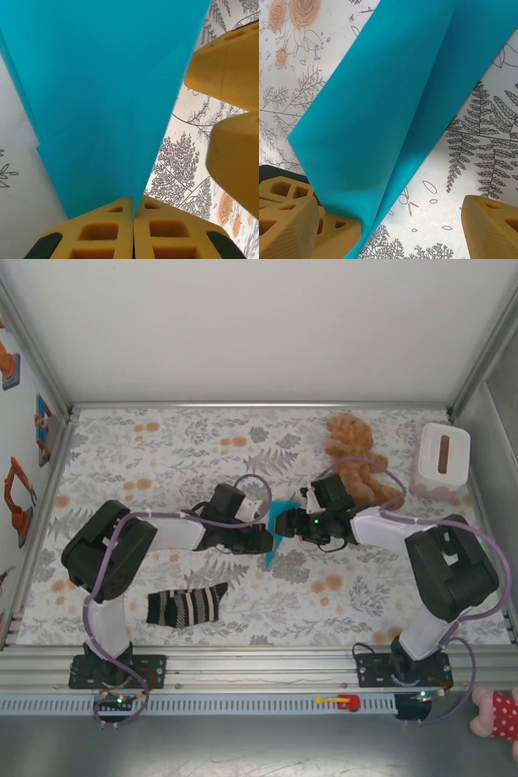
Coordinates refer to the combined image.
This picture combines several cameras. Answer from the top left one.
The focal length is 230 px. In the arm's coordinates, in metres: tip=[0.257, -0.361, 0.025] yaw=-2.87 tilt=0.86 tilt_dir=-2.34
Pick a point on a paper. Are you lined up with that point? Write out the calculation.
Paper: at (102, 88)
Going straight down, the gripper lands at: (108, 197)
Error right in the picture ≈ -0.016 m
Error up in the picture ≈ 0.048 m
Picture right, in the arm's axes = (cos(yaw), sin(yaw)) = (cos(-2.87), sin(-2.87)) = (-0.963, -0.268)
Picture up, in the arm's axes = (-sin(yaw), cos(yaw)) = (0.268, -0.963)
Move = error right × picture right + error up × picture up = -0.016 × (-0.963, -0.268) + 0.048 × (0.268, -0.963) = (0.028, -0.042) m
New position = tip + move = (0.257, -0.361) + (0.028, -0.042) = (0.285, -0.403) m
Length of the move = √(0.028² + (-0.042)²) = 0.050 m
Lined up (within 0.02 m)? 0.050 ≥ 0.02, so no
